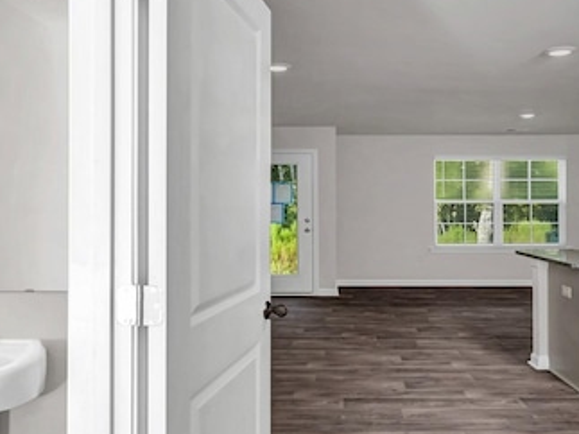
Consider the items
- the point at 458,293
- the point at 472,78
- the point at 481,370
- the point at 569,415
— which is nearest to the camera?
the point at 569,415

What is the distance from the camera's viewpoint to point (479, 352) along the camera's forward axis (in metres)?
5.09

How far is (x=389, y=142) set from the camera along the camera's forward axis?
29.7ft

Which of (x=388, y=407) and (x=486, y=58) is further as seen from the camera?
(x=486, y=58)

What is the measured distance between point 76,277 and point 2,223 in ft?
2.16

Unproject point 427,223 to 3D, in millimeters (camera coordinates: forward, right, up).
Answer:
(9094, 1948, -86)

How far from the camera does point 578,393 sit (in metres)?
3.94

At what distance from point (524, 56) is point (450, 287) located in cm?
493

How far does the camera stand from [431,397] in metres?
3.90

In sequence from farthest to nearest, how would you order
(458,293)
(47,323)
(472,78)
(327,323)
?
(458,293) > (327,323) > (472,78) > (47,323)

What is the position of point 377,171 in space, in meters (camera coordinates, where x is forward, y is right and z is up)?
(9.06, 1.23, 0.64)

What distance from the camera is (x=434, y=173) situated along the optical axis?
9.11m

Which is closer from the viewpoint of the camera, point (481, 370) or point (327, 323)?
point (481, 370)

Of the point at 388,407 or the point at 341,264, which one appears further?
the point at 341,264

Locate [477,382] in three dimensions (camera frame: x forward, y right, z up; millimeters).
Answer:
(4204, 1227, -1078)

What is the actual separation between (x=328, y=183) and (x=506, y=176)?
104 inches

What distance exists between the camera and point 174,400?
4.60ft

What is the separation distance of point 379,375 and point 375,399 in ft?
1.83

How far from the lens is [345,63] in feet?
16.1

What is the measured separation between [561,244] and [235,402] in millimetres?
8315

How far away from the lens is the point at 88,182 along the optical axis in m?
1.35

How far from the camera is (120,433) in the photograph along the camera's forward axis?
136 cm

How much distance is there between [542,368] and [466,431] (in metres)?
1.52
